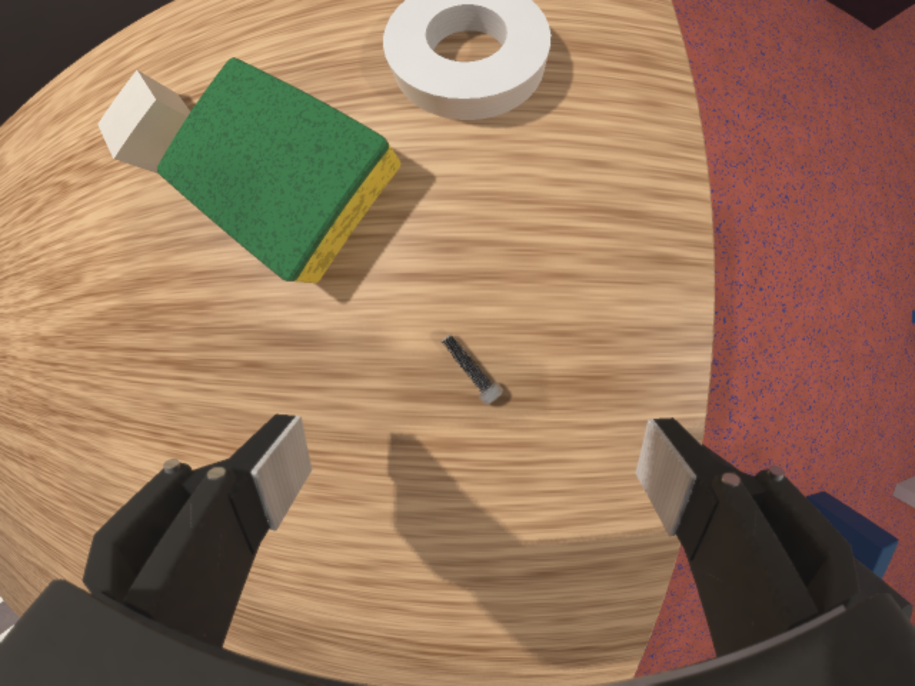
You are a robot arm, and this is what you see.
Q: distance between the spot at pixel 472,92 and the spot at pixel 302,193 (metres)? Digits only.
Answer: 0.07
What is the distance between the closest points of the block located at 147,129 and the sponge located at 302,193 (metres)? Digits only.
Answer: 0.02
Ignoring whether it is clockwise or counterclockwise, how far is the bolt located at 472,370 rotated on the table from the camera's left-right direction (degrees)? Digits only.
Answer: 51
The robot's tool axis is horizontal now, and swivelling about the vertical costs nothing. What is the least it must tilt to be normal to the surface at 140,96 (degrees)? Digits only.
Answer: 90
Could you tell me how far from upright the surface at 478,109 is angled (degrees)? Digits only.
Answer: 0
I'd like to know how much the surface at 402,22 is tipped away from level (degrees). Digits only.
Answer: 0
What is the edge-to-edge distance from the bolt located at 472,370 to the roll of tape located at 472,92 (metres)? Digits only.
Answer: 0.09
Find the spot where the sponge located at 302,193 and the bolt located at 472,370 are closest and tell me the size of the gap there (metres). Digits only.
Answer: 0.05
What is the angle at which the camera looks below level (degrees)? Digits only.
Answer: 83
